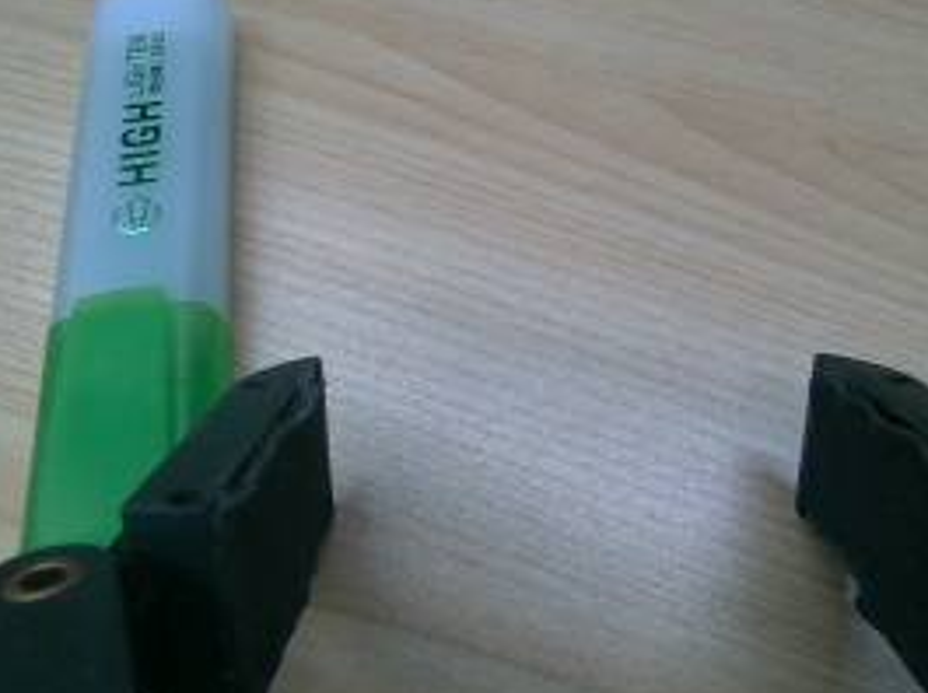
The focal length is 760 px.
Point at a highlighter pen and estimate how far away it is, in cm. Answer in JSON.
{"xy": [138, 369], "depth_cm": 10.3}
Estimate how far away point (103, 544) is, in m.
0.09
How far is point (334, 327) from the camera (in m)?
0.12
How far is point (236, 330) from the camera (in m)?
0.12
